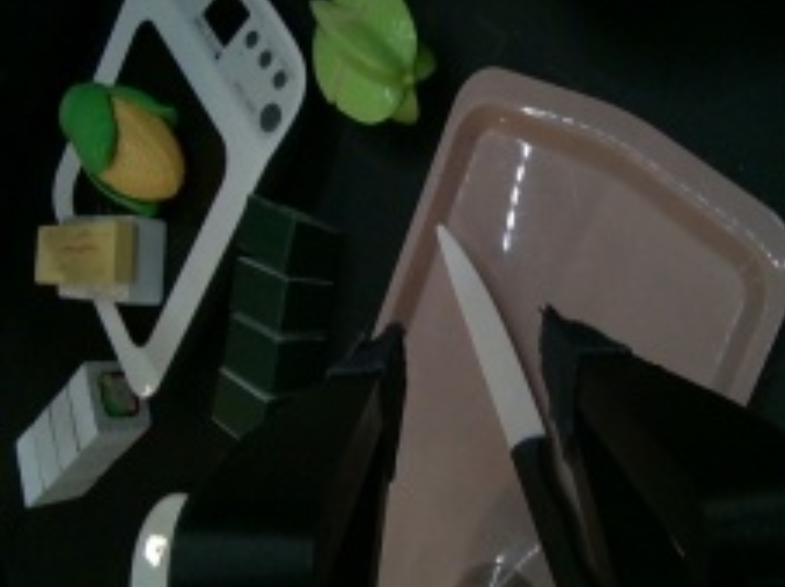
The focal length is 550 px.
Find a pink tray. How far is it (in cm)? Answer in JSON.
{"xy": [567, 199], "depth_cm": 21.4}
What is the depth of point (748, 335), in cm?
17.6
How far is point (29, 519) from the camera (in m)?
0.398
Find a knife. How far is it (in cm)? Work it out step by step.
Pixel: (519, 418)
Edges: (502, 421), (535, 410)
Size in pixels = √((535 - 502)² + (421 - 410)²) = 35 px
Real size ≈ 1.3 cm
Distance = focal length × real size / size in pixels = 550 × 1.3 / 35 = 20.4 cm
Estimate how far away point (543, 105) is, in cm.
21.0
